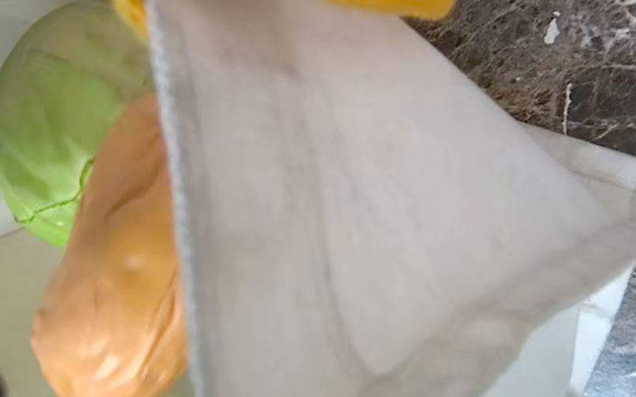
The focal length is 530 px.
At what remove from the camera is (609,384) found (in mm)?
244

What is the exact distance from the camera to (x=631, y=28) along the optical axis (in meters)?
0.227

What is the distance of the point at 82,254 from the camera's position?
14.3 centimetres

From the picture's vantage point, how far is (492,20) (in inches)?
10.06

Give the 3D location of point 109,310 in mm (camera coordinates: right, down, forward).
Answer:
(-50, 24, 139)

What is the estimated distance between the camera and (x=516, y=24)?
0.250m

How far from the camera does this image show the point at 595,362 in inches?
9.65

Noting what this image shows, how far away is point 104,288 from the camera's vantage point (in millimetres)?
139

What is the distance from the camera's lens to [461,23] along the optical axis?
263mm

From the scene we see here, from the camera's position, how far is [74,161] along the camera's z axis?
0.622ft
